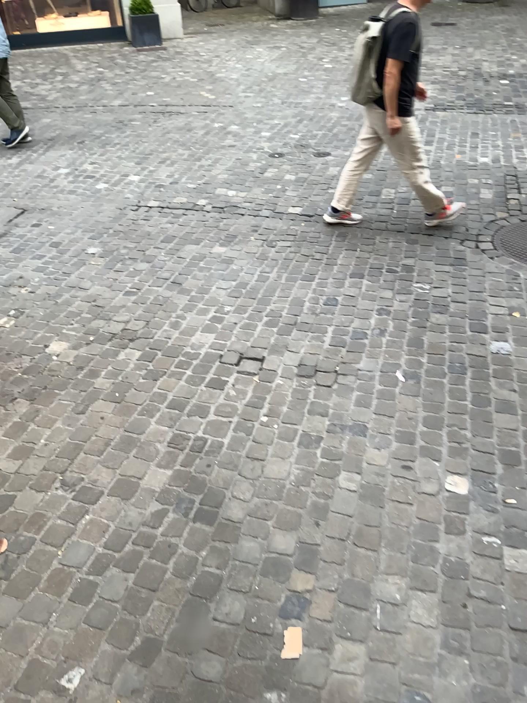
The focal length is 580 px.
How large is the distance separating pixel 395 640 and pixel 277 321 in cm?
185

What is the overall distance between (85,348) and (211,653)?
180cm

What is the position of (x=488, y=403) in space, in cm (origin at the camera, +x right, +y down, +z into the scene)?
(102, 27, 262)

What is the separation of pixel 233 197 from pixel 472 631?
3.85 meters

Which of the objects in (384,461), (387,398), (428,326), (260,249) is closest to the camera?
(384,461)

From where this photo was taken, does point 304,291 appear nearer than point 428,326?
No

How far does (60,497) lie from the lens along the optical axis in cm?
226

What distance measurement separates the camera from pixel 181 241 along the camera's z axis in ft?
13.8

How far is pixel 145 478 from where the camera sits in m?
2.33

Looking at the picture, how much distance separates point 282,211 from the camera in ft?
15.0

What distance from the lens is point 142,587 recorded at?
192 centimetres

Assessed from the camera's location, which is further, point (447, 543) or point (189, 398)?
point (189, 398)

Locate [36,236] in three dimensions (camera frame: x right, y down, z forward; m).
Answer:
(-1.70, -0.81, 4.36)

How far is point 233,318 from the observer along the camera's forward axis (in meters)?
3.30

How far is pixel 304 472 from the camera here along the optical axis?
2.33 m

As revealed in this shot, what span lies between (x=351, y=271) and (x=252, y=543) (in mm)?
2119

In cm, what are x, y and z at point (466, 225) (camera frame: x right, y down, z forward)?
(152, -88, 431)

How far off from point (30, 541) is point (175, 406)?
850 mm

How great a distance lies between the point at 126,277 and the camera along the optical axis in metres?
3.75

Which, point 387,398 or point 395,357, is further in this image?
point 395,357

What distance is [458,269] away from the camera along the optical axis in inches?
146

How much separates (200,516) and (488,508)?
1.07 meters

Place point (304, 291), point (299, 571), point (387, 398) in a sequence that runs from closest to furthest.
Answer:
point (299, 571), point (387, 398), point (304, 291)
